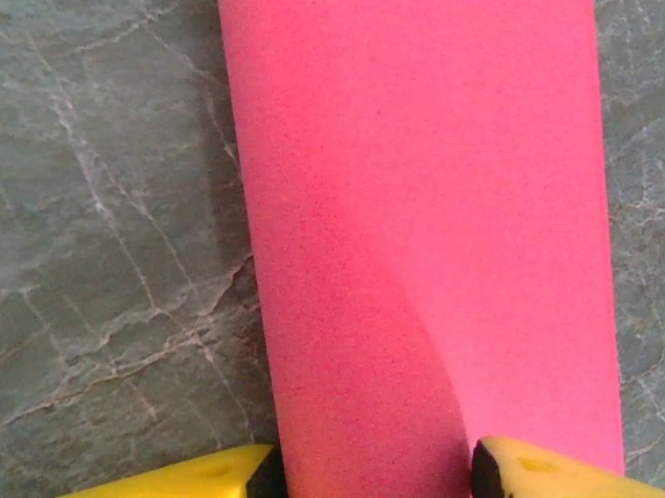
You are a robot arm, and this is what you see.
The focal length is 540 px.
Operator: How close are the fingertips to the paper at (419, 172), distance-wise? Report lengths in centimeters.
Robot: 5.2 centimeters.
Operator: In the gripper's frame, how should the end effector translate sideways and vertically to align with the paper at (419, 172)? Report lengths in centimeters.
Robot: Right: 0.9 centimeters and up: 4.7 centimeters.
